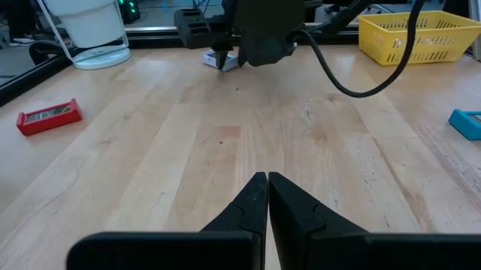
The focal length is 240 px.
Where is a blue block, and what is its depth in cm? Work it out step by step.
Location: (463, 120)
Edge pixels: (464, 112), (464, 136)
Size in the image = 136 - 112 = 24 px
True size ≈ 2.5 cm
Distance = focal length * true size / size in the image = 240 * 2.5 / 24 = 25.0 cm
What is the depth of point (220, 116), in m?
0.30
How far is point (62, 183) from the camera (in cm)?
22.1
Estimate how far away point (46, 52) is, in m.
0.46
